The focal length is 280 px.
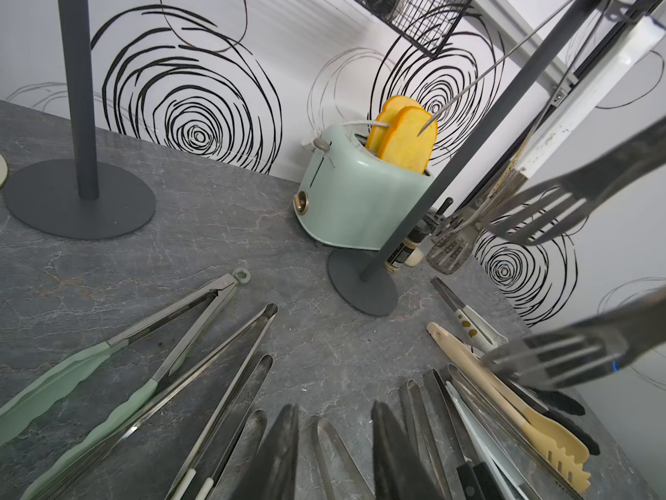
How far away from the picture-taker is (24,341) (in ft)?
0.756

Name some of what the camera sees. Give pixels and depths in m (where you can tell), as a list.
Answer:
- mint toaster (347,194): 0.429 m
- slotted heads (543,216)

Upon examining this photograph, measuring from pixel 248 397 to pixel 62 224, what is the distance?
0.269 meters

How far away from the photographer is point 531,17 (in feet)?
1.832

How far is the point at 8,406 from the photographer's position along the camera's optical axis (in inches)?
7.66

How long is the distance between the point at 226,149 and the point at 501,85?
631 millimetres

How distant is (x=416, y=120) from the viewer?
17.61 inches

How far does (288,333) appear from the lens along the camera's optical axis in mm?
353

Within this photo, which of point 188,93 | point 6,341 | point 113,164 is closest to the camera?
point 6,341

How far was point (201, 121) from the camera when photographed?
0.517 m

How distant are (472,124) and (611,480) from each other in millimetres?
698

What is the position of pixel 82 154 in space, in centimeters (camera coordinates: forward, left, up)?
(30.8, 27.3, 9.7)

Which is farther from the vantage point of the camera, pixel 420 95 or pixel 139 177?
pixel 420 95

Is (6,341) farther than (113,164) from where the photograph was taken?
No

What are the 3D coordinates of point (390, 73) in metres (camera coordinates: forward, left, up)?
(0.563, -0.115, 0.329)

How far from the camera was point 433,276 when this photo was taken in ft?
2.039

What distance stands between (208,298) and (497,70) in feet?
2.380

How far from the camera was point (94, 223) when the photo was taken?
327 mm
